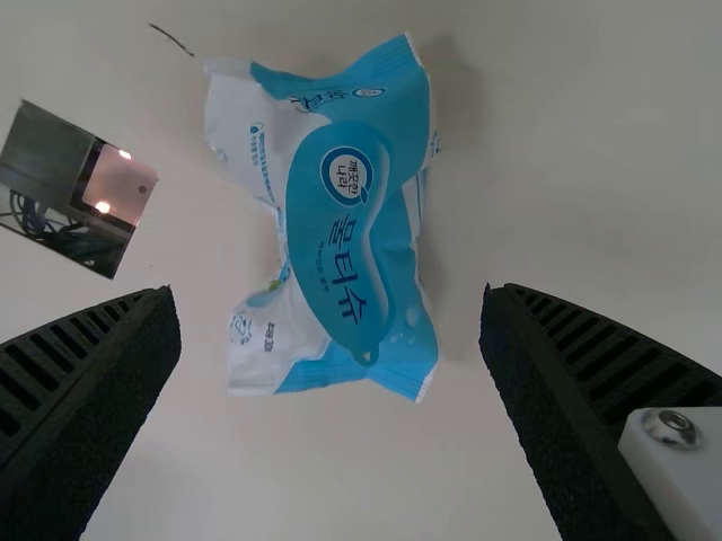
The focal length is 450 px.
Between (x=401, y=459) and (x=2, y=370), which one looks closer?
(x=2, y=370)

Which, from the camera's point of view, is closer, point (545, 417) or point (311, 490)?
point (545, 417)

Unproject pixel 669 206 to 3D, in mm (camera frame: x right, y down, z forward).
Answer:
(145, -30, 207)

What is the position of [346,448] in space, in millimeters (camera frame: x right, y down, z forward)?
(-8, 91, 226)

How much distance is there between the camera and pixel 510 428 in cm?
22.5

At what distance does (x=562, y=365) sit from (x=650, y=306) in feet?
0.555

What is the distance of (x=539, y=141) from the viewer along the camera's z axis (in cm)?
20.2

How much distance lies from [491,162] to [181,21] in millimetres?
152

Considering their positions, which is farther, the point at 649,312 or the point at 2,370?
the point at 649,312

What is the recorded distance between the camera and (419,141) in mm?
161

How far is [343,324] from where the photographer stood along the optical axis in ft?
0.472

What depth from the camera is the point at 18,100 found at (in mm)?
199

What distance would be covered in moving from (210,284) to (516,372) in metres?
0.160

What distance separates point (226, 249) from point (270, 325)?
71 mm

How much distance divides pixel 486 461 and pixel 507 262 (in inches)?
4.10

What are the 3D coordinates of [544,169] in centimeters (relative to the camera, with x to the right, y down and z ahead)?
(8.4, -4.6, 20.4)

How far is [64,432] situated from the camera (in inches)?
2.64

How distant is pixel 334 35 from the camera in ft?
0.639

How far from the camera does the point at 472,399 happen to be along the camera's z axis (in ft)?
0.728

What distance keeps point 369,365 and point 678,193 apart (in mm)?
172

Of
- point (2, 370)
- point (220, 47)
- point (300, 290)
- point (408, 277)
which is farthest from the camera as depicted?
point (220, 47)

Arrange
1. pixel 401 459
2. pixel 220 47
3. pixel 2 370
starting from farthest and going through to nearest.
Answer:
pixel 401 459, pixel 220 47, pixel 2 370

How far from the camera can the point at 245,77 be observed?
0.502ft
